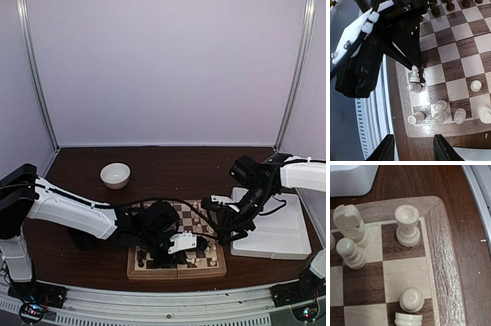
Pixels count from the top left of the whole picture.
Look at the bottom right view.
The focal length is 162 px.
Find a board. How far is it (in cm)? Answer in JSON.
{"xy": [443, 269], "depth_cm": 11.1}
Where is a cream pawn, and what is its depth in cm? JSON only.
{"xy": [412, 299], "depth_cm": 8.9}
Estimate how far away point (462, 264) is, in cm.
13.7
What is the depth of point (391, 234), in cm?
11.9
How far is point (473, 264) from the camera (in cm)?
13.7
